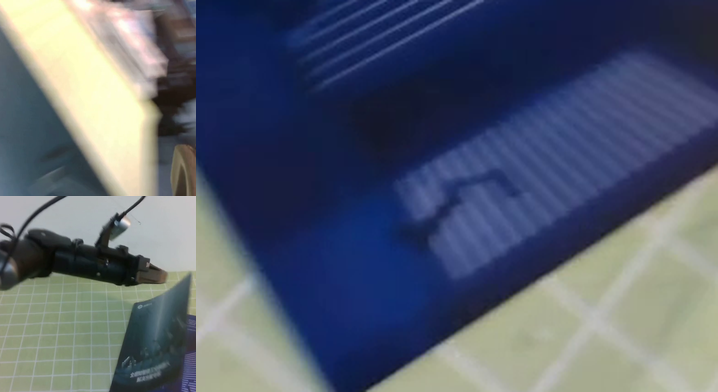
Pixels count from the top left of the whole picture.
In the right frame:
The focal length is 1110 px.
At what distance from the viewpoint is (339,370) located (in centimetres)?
35.4

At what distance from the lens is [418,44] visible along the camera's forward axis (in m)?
0.391

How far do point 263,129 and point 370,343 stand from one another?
8.0 cm

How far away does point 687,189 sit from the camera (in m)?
0.398

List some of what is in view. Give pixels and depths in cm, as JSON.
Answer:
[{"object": "blue printed page", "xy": [477, 77], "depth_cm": 39.2}]

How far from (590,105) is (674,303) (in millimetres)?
77

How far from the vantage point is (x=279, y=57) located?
1.250 feet

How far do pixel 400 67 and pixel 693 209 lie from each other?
0.116m

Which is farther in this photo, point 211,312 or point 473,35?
point 473,35

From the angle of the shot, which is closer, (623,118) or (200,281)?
(200,281)

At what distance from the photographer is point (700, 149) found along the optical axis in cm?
40.1

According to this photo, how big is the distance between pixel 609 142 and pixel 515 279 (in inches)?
2.45

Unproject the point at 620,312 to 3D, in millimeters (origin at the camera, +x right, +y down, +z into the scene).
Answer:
(56, 40, 379)

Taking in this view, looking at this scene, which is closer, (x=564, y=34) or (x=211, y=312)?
(x=211, y=312)

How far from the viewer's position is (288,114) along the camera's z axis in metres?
0.376

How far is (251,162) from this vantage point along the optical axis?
36.9 centimetres

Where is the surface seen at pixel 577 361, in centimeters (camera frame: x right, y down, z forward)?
(4.1, 5.6, 37.1)

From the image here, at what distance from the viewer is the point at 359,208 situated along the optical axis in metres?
0.370
